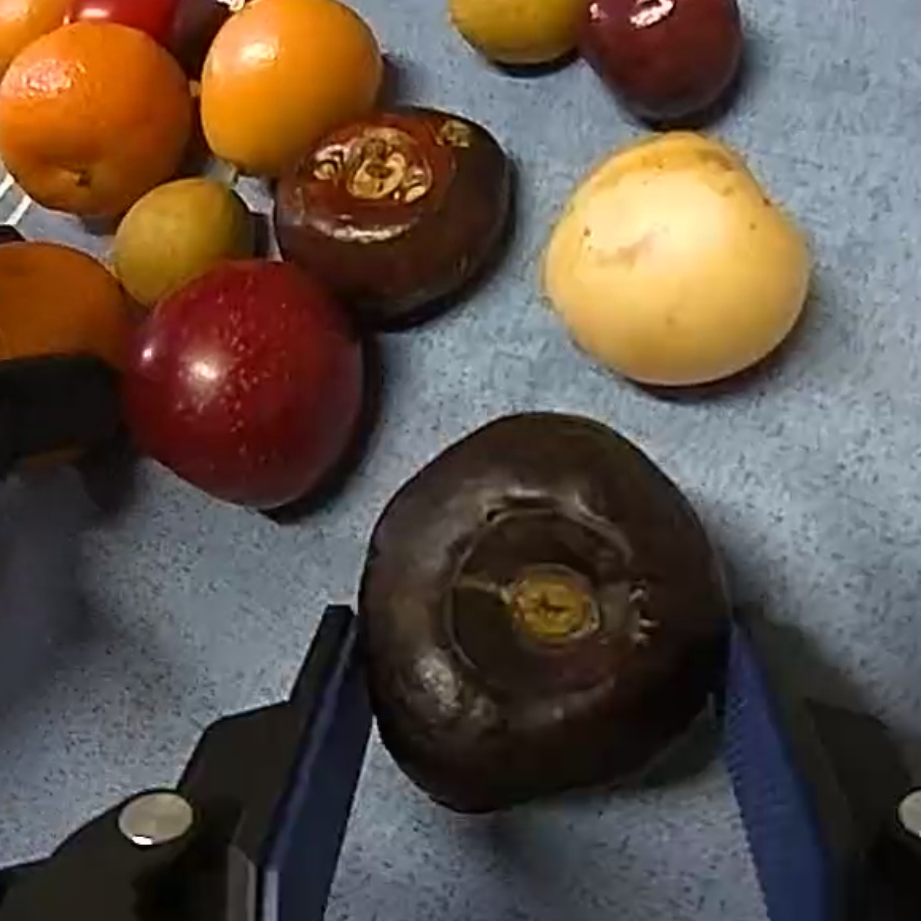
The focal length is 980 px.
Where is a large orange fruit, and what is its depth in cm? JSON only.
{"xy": [89, 116], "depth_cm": 17.6}
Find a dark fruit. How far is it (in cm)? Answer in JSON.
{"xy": [541, 582], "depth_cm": 11.0}
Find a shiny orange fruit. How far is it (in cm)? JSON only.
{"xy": [27, 2], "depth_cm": 20.8}
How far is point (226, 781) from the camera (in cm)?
8.3
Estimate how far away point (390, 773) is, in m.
0.136
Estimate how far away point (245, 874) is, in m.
0.071
